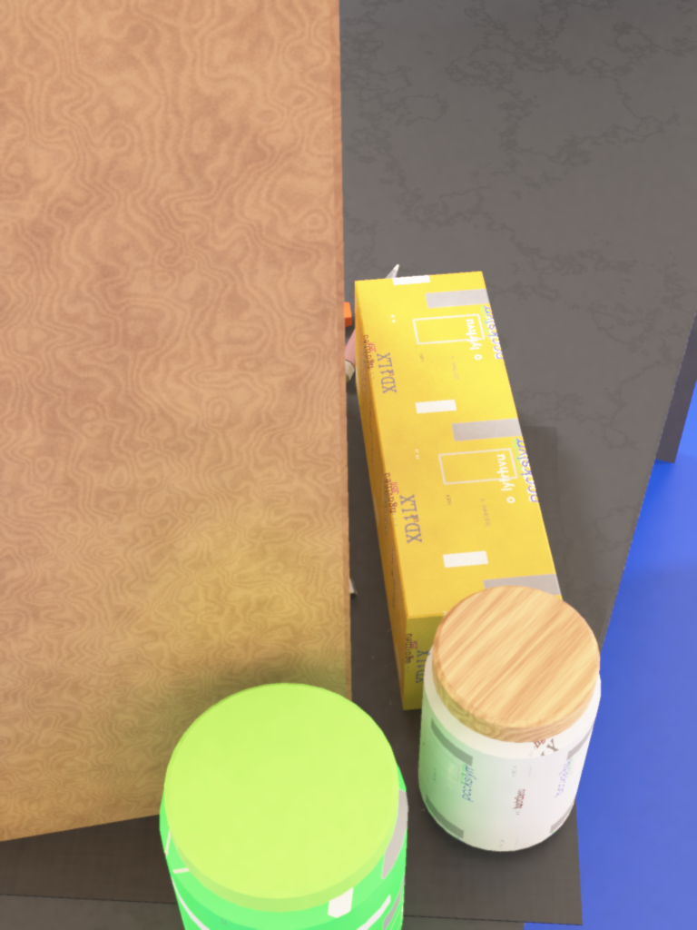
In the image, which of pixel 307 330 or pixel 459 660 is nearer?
pixel 307 330

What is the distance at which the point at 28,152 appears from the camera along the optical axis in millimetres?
314

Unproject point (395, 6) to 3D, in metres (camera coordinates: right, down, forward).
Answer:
(0.034, -0.328, 0.972)

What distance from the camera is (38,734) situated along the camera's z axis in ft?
1.660

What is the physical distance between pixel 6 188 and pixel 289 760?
0.227 metres

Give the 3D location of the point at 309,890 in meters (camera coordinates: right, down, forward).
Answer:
(-0.012, 0.136, 0.435)

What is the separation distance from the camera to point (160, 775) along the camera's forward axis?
1.791ft

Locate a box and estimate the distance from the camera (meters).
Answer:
[442,458], 0.599 meters

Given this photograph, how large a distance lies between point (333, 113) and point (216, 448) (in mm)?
114

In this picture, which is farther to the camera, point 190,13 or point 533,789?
point 533,789

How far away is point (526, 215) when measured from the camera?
821mm

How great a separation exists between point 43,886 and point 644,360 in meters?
0.413

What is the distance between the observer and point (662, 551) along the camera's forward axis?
1581 mm

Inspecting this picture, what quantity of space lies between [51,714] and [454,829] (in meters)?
0.171

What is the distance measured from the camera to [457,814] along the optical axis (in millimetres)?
540

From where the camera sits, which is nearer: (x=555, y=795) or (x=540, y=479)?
(x=555, y=795)

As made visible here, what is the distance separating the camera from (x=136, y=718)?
51.0 cm

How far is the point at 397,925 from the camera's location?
514 mm
